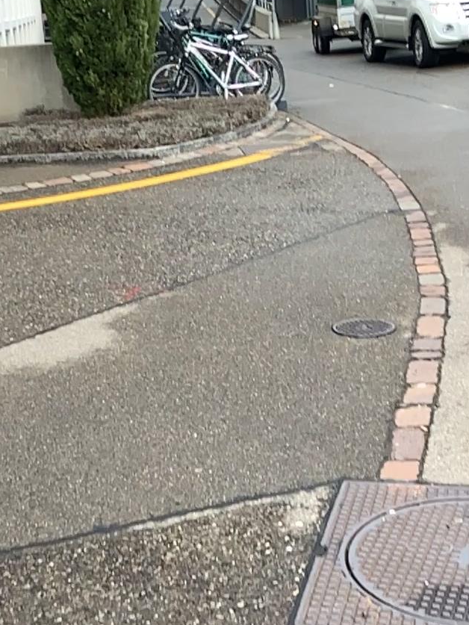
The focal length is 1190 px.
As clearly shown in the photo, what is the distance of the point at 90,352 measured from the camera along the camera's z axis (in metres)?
4.72

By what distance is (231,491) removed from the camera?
3.44m

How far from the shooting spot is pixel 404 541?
10.3ft

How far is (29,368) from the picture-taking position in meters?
4.52

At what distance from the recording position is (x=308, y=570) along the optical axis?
3.01 meters

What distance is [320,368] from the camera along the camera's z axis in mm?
4344

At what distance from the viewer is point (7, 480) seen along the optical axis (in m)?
3.56

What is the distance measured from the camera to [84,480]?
11.6ft

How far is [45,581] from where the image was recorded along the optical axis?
301 centimetres
